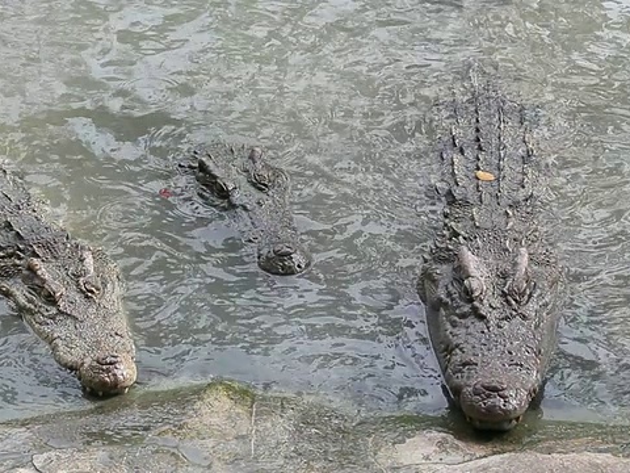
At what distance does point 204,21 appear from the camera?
923cm

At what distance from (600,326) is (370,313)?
52.7 inches

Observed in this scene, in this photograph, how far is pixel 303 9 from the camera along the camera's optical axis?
31.0ft

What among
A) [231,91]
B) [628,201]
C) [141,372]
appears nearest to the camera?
[141,372]

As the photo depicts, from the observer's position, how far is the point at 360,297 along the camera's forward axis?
5821 millimetres

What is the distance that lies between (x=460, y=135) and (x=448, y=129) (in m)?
0.23

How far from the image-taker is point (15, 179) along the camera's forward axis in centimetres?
696

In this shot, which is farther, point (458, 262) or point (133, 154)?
point (133, 154)

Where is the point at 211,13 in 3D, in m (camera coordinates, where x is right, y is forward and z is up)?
(-1.03, 9.38, 2.22)

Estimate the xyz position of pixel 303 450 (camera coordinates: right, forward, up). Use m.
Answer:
(-0.05, 4.38, -0.99)

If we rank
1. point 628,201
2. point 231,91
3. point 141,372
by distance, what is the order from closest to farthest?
point 141,372 < point 628,201 < point 231,91

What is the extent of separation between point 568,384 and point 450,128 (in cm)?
294

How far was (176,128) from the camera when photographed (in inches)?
300

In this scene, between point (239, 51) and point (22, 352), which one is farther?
point (239, 51)

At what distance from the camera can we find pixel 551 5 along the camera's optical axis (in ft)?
31.7

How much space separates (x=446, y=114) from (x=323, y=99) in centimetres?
106

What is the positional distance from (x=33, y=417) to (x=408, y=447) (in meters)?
1.91

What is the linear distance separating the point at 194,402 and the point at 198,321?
100cm

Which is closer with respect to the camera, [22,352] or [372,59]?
[22,352]

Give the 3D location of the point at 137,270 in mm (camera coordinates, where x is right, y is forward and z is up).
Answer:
(-1155, 6090, -217)

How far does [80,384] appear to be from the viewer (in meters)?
5.04

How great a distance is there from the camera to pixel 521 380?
4601 mm

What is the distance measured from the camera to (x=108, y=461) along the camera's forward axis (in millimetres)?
4135
